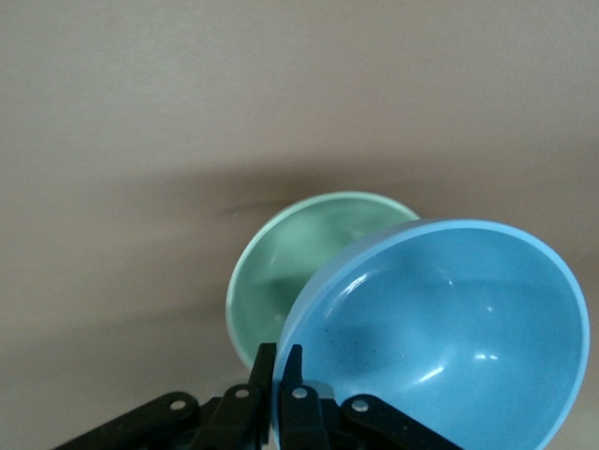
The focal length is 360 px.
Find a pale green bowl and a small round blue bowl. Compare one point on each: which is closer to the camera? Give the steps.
Pale green bowl: pixel (291, 272), depth ≈ 25.4 cm
Small round blue bowl: pixel (440, 328), depth ≈ 18.3 cm
Compare the depths: 18.3 < 25.4
Closer: small round blue bowl
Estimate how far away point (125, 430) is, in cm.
9.7
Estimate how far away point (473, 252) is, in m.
0.162
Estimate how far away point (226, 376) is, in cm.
28.1
